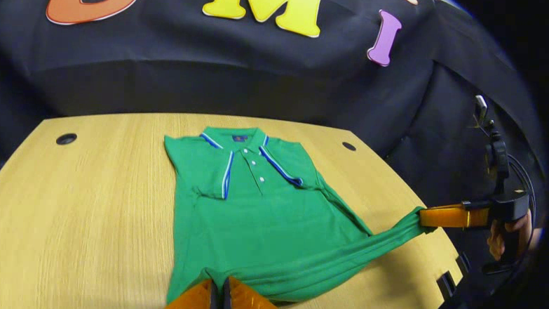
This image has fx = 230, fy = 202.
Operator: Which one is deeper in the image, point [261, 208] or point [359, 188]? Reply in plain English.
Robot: Point [359, 188], I'd say.
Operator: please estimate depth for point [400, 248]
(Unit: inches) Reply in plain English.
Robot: About 14.2 in from the camera.
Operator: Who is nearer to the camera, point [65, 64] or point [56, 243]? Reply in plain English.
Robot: Closer: point [56, 243]
